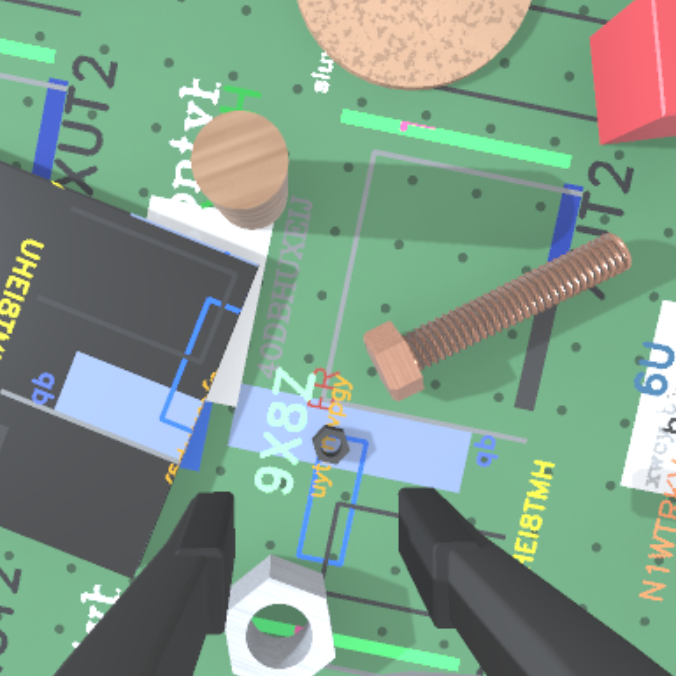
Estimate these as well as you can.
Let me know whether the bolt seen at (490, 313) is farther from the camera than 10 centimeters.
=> Yep.
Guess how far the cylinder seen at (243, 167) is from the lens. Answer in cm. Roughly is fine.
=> It's about 17 centimeters away.
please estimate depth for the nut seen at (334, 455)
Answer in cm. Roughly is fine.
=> The nut seen at (334, 455) sits about 24 centimeters away.
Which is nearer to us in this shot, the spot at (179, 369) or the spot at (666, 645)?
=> The nearer one is the spot at (179, 369).
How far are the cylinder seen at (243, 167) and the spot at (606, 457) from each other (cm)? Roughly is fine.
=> Just about 18 centimeters.
